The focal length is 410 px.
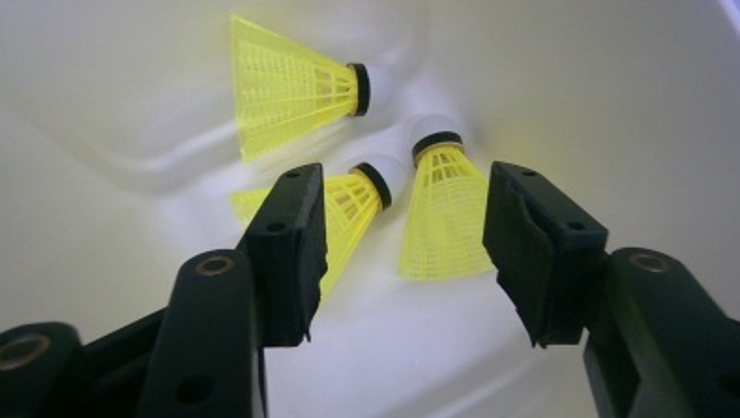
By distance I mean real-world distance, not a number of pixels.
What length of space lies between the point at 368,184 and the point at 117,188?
0.129m

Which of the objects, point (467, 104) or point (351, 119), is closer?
point (467, 104)

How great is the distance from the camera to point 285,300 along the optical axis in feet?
0.275

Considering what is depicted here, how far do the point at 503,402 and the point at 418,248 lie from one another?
9.6 centimetres

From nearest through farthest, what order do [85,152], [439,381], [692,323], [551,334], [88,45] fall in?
[692,323], [551,334], [88,45], [85,152], [439,381]

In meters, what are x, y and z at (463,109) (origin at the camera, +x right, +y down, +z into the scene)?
(0.049, -0.051, 0.210)

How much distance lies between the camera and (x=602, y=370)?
2.90 inches

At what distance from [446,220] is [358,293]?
0.066m

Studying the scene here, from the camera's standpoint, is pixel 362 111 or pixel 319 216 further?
pixel 362 111

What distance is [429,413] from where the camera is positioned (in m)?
0.209

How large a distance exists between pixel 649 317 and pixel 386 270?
0.160 metres

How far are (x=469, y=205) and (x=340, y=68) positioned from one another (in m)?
0.090

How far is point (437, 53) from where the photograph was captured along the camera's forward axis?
0.689 feet

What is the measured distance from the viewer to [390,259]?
21.8cm

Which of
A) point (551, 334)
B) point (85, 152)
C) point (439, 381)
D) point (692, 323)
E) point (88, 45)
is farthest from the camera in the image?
point (439, 381)

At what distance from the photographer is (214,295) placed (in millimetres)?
70

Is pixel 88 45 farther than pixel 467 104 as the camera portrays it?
No

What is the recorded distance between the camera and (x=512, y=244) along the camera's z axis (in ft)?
0.321

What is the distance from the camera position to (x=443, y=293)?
0.712ft

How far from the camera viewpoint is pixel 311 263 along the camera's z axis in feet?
0.304

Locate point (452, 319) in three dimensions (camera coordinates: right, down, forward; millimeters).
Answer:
(44, 59, 215)

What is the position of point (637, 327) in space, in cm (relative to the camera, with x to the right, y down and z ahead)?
(4.2, 1.8, 6.2)

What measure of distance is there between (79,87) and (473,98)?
174mm
